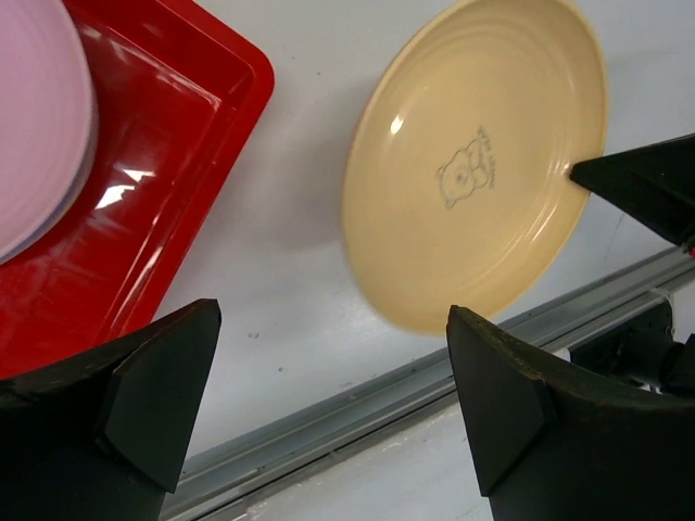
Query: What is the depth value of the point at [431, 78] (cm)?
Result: Somewhere near 22.5 cm.
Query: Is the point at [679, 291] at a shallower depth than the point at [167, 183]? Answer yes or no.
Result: No
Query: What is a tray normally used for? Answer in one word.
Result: Carrying
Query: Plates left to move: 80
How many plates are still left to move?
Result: 80 plates
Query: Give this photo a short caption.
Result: Robot grippers with plates and a tray
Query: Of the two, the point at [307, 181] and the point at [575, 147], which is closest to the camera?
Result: the point at [575, 147]
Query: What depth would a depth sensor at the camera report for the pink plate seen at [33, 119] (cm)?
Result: Maybe 21.6 cm.
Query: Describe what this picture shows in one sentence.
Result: A robot's black gripper fingers are seen over a white surface, with a cream plate bearing a small bear drawing held at its edge by another black gripper, and a red tray with a pink plate on the left.
